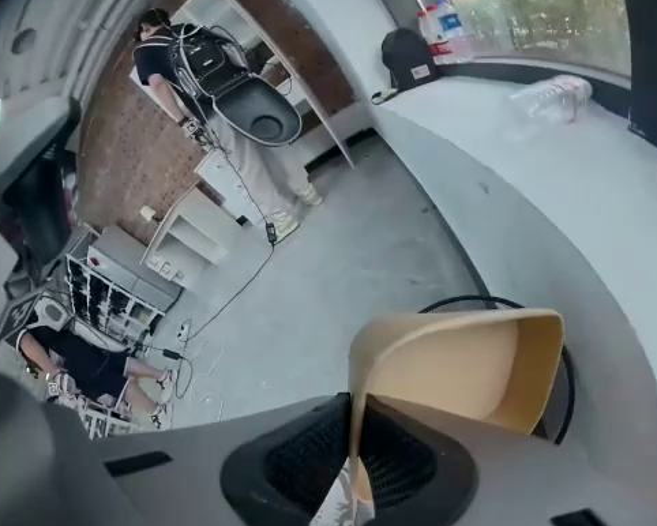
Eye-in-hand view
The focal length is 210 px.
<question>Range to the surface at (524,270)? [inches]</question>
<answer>7 inches</answer>
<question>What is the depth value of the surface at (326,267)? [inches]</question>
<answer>36 inches</answer>
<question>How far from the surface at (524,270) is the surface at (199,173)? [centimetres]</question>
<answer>192 centimetres</answer>
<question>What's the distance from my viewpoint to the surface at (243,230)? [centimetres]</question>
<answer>225 centimetres</answer>
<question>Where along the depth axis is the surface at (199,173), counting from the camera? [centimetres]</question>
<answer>146 centimetres</answer>
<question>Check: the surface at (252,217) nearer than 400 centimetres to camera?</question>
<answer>yes</answer>
